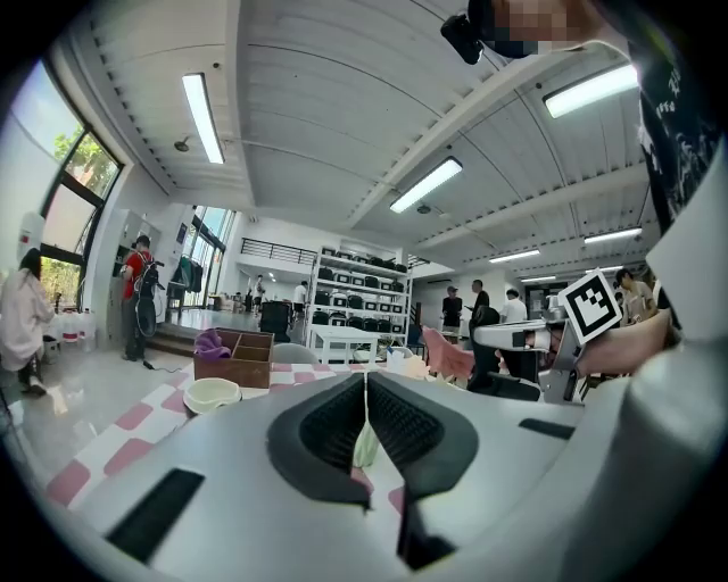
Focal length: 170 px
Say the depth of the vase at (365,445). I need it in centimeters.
Looks like 17.6 cm.
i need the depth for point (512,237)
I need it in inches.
Roughly 120.4 in.
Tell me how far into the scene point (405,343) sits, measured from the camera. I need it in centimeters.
About 340.2 cm.
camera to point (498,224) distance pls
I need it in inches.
Roughly 98.8 in.
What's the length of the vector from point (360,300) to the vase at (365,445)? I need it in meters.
Roughly 2.948 m.
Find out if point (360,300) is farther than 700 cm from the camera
No.
